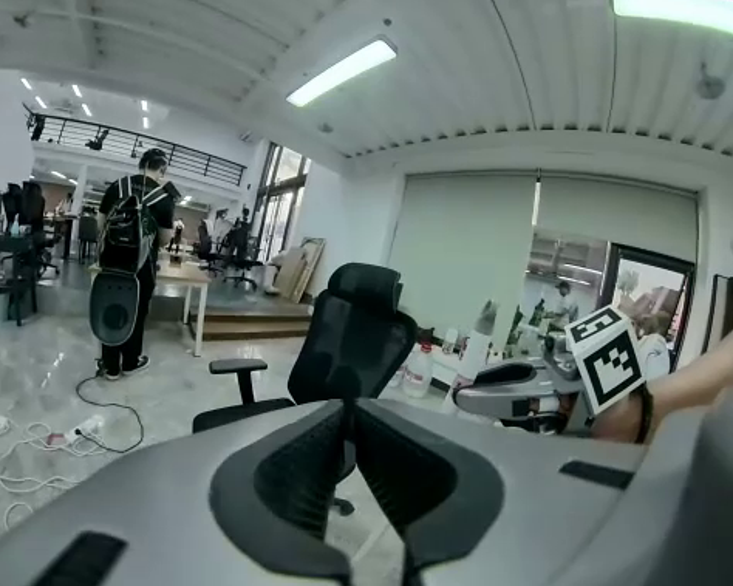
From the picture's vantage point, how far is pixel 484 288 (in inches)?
101.73

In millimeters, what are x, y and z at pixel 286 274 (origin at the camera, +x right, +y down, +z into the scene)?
(-1497, -350, 4224)

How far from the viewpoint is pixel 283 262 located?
4389 millimetres

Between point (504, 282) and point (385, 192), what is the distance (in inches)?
79.05

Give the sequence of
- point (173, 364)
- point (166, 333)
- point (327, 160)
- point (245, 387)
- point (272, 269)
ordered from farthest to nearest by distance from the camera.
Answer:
point (272, 269) → point (327, 160) → point (166, 333) → point (173, 364) → point (245, 387)

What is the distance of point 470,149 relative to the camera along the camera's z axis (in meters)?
2.325

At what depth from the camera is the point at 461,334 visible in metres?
2.722

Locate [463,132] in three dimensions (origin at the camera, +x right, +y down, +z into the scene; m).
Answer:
(1.155, -1.851, 2.314)

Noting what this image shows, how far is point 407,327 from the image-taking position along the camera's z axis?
2.646 ft

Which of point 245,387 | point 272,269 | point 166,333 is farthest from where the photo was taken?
point 272,269

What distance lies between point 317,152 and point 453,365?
3.541 m

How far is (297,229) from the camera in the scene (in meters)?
4.584

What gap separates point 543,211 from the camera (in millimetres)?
2162

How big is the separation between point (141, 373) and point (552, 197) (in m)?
4.171

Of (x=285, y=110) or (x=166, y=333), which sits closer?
(x=166, y=333)

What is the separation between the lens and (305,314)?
3543 mm

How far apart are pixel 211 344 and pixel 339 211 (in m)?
2.847

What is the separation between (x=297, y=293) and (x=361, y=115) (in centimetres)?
292.2

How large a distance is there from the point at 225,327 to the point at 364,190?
9.226 feet

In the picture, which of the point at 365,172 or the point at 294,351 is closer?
the point at 294,351

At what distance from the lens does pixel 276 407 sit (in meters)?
0.946

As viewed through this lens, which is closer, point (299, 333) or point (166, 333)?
point (166, 333)

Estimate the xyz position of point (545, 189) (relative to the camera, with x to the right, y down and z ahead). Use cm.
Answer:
(197.2, -110.9, 212.5)
